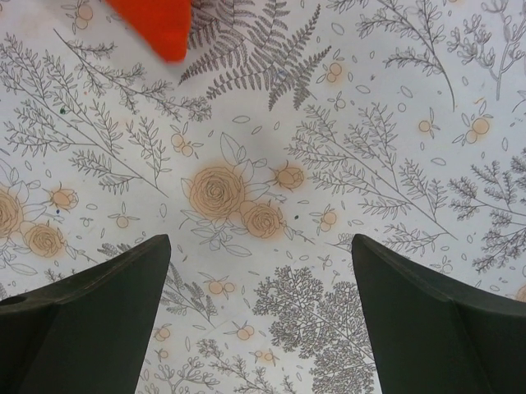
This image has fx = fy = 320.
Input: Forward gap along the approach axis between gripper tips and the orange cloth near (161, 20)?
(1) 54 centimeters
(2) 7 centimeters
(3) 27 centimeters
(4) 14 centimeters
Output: (4)
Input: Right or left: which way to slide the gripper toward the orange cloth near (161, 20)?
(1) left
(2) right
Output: (1)
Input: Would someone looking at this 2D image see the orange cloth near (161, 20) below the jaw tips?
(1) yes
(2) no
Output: (2)
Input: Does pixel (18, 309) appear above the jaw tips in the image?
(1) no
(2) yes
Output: (1)
